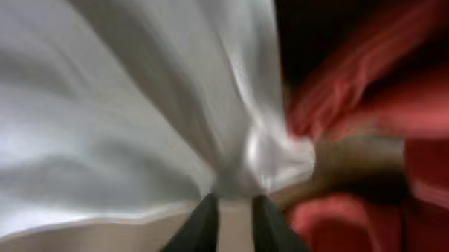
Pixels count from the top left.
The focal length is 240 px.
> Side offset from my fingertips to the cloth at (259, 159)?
1.1 cm to the right to line up with the cloth at (259, 159).
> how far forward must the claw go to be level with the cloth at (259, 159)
Estimated 1.7 cm.
